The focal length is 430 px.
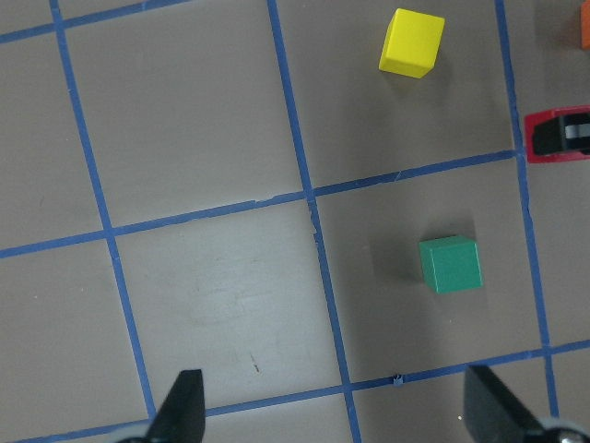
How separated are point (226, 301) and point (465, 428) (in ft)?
1.07

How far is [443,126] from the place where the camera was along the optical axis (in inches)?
18.84

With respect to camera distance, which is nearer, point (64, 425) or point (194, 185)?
point (194, 185)

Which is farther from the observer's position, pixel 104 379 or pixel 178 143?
pixel 104 379

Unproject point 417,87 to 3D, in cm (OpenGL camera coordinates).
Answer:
(13.3, 15.1, -47.5)

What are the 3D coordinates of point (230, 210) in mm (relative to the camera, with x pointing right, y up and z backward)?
(-77, 14, -494)

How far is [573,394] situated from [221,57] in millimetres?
570

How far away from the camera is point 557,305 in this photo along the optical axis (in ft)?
1.63

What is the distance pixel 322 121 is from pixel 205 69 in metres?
0.14

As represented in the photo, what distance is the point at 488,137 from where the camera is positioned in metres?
0.48

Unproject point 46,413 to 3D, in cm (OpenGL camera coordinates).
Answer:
(-30.9, -23.5, -52.5)

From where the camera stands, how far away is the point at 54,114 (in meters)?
0.49

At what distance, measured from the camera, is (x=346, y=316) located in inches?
19.84

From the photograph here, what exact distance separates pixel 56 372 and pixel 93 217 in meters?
0.20

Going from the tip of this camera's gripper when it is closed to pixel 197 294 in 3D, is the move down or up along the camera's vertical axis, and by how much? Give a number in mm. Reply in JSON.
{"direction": "down", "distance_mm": 27}

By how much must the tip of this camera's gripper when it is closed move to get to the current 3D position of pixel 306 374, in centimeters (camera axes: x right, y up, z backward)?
(-0.2, -12.3, -35.3)

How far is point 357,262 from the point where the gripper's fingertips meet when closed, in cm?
34.1

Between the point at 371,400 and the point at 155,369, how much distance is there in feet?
0.86

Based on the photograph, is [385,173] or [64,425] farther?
[64,425]

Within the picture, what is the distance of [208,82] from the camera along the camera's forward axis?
1.569 ft

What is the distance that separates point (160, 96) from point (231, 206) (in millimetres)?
146

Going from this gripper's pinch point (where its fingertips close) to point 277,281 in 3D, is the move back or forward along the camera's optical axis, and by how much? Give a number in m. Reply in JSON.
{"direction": "forward", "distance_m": 0.341}

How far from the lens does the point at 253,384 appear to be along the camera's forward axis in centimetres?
51.6

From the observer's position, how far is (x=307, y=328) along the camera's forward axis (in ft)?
1.66

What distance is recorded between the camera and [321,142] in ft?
1.58
